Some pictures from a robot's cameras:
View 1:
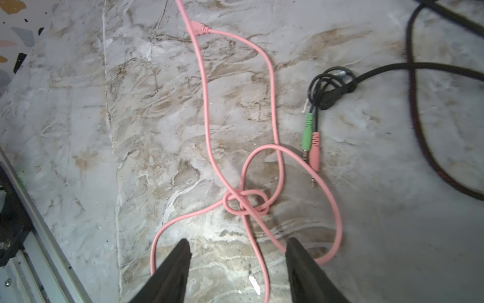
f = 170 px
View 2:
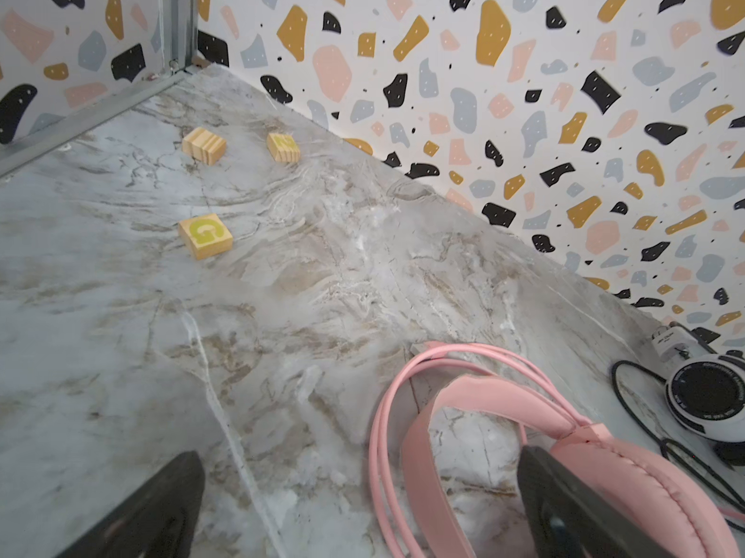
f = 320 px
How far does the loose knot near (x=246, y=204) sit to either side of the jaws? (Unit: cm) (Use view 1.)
right: 1.0 centimeters

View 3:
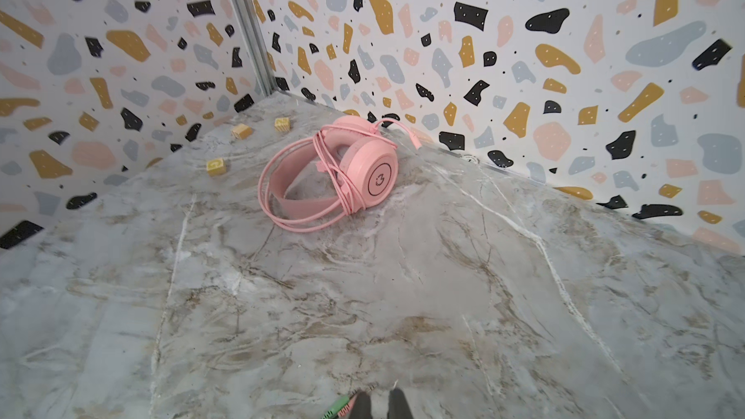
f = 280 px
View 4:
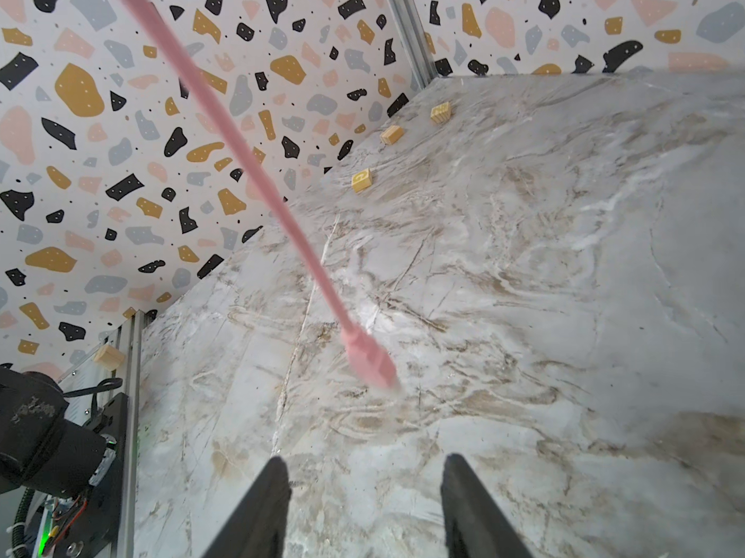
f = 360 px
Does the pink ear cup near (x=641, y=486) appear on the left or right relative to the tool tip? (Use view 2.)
right

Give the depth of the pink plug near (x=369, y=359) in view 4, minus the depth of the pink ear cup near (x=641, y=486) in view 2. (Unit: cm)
13.4 centimeters

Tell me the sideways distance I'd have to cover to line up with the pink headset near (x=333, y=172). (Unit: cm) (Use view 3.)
left: 6.5 centimeters

